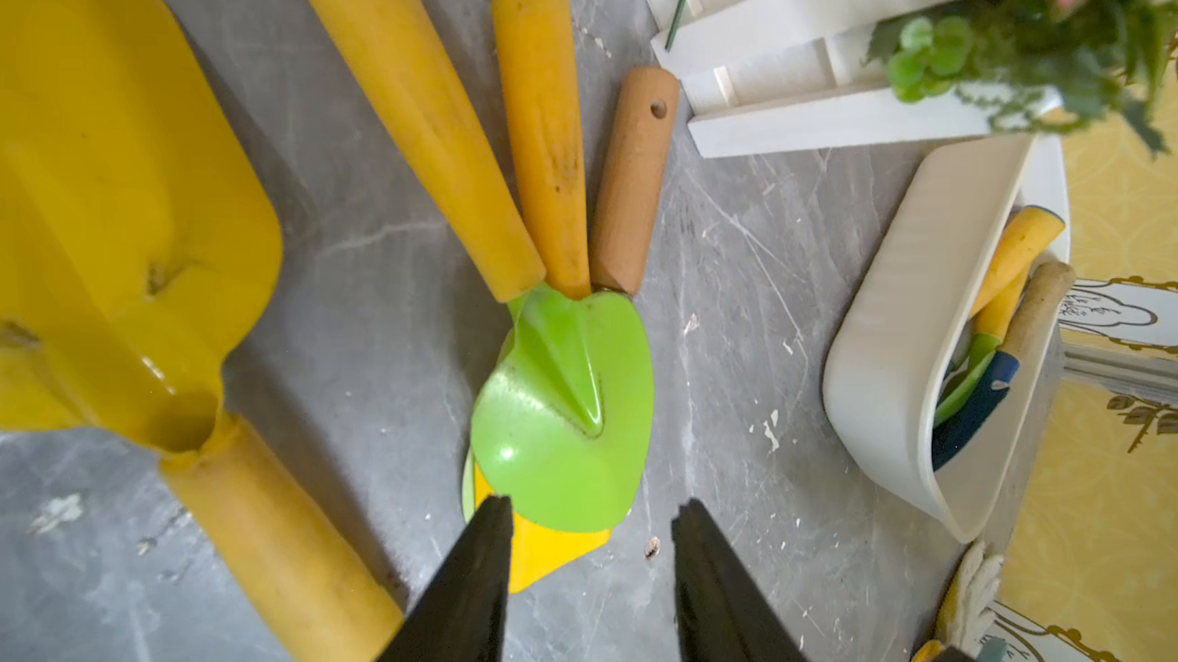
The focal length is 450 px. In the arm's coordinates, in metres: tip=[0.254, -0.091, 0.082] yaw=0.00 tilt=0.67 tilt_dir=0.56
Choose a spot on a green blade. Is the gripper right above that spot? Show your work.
Green blade: pixel (564, 414)
Where the gripper would land: (491, 430)
Error right in the image ≈ 0.023 m
Error up in the image ≈ 0.000 m
Image right, in the arm's axes = (cos(yaw), sin(yaw)) = (cos(0.00), sin(0.00)) = (1.000, 0.000)
Image up, in the arm's axes = (-sin(yaw), cos(yaw)) = (0.000, 1.000)
Move = error right * image right + error up * image up = 0.023 * (1.000, 0.000) + 0.000 * (0.000, 1.000) = (0.023, 0.000) m
Target = tip + move = (0.254, -0.091) + (0.023, 0.000) = (0.277, -0.091) m
Length of the move = sqrt(0.023^2 + 0.000^2) = 0.023 m
Lined up (within 0.02 m)? 0.023 >= 0.02, so no
